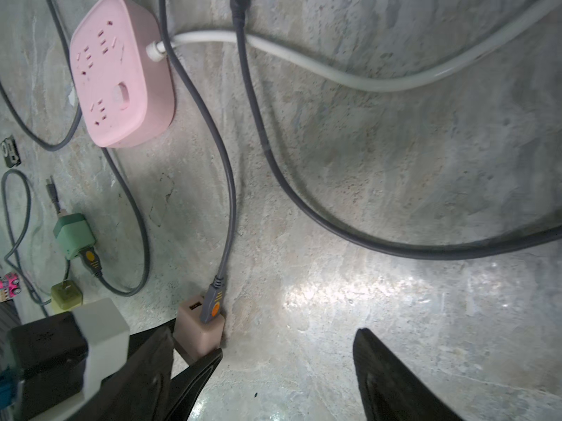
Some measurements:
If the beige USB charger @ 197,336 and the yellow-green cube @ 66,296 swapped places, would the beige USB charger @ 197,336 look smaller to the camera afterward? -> Yes.
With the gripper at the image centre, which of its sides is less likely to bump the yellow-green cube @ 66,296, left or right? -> Right.
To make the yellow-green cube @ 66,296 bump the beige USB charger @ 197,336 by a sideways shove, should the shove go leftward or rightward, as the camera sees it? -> Rightward.
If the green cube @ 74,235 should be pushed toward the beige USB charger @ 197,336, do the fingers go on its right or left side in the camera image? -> Left.
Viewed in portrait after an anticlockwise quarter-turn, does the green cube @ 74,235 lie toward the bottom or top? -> Bottom.
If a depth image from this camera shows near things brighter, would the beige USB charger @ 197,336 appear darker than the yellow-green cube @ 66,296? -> No.
